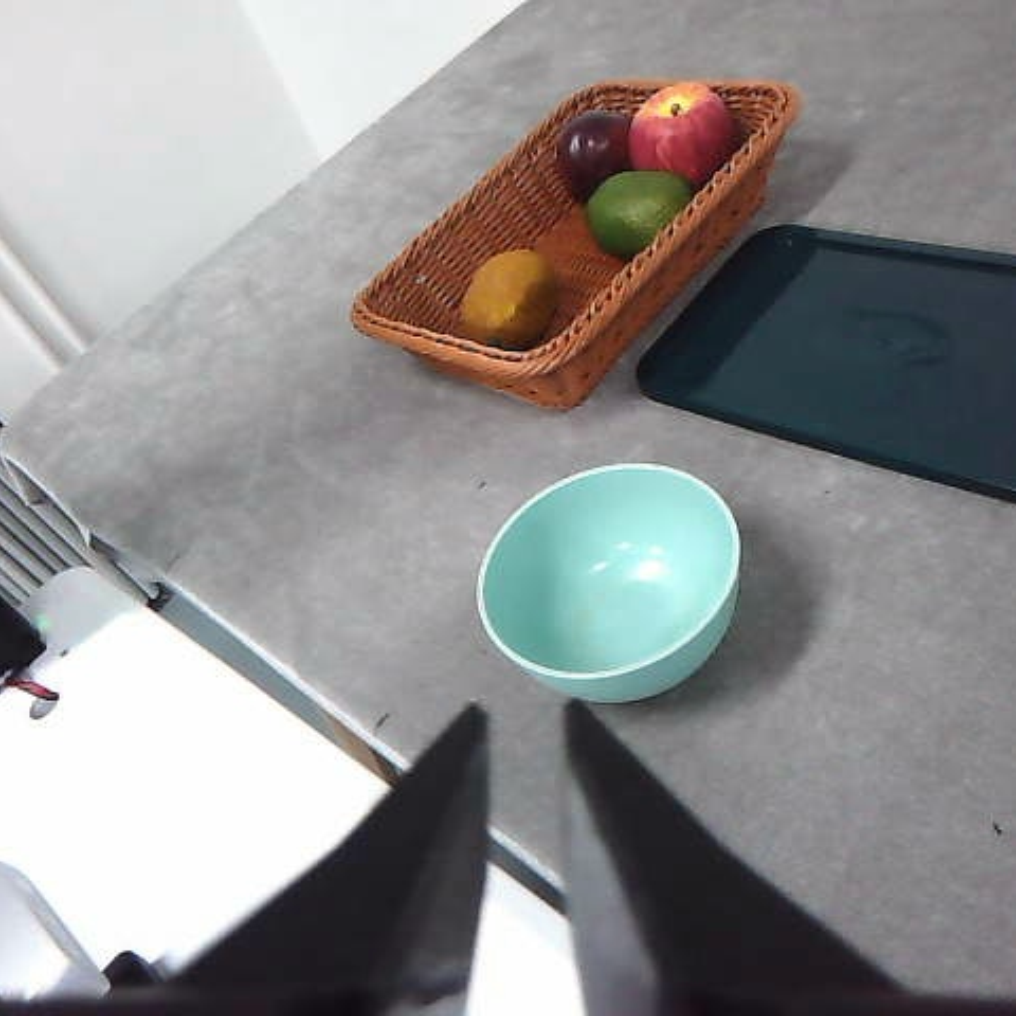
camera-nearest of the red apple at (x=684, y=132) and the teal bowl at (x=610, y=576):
the teal bowl
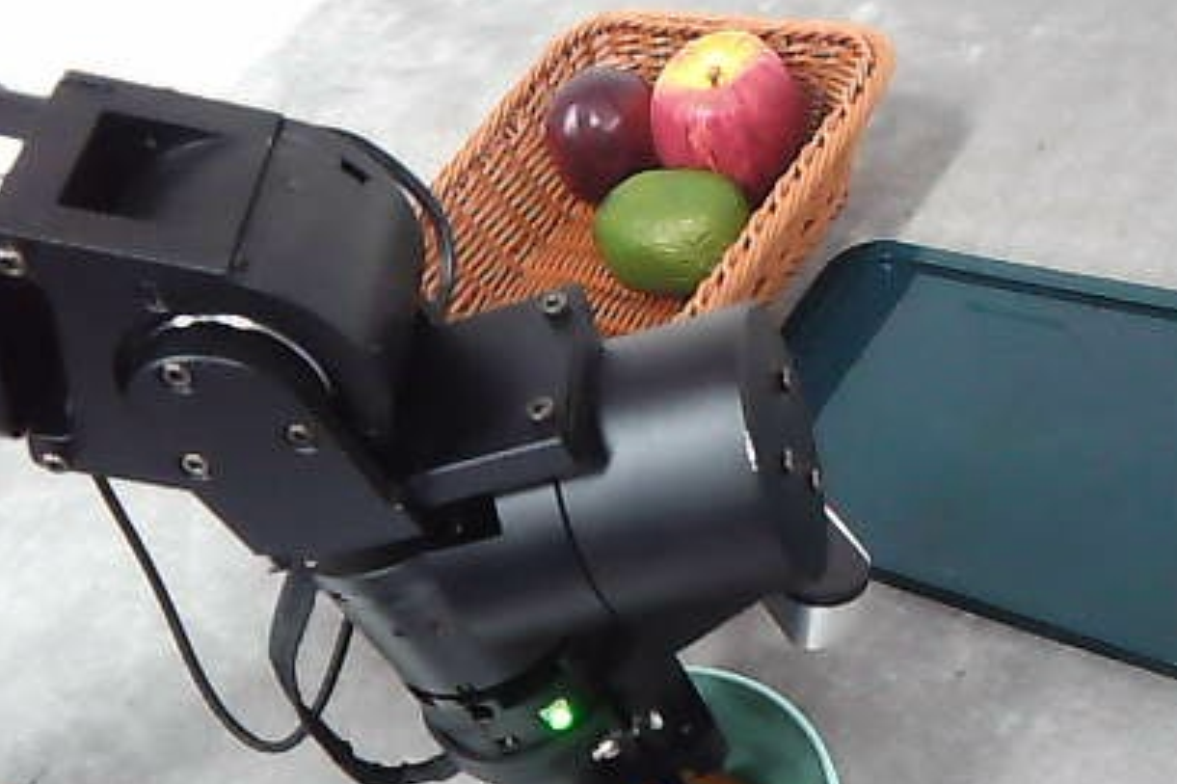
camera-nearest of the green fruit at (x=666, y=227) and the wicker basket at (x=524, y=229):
the green fruit
